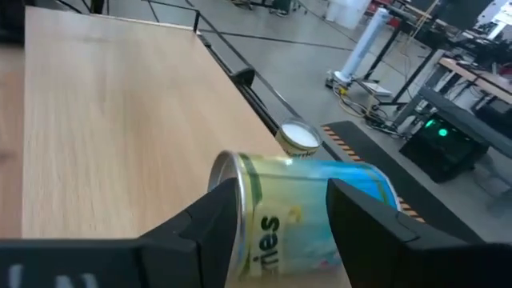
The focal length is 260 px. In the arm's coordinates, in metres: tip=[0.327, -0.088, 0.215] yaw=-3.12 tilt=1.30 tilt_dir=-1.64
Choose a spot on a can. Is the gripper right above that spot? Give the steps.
Can: pixel (308, 212)
Spot straight below the gripper: (279, 203)
Gap right in the image ≈ 0.015 m
Gap up in the image ≈ 0.001 m
Image right, in the arm's axes = (cos(yaw), sin(yaw)) = (cos(-3.12), sin(-3.12)) = (-1.000, -0.022)
Image up, in the arm's axes = (-sin(yaw), cos(yaw)) = (0.022, -1.000)
Move = gap right × image right + gap up × image up = 0.015 × (-1.000, -0.022) + 0.001 × (0.022, -1.000) = (-0.015, -0.001) m
New position = tip + move = (0.327, -0.088) + (-0.015, -0.001) = (0.312, -0.089) m
Distance to move = √((-0.015)² + (-0.001)²) = 0.015 m
Lined up (within 0.02 m)? 0.015 < 0.02, so yes
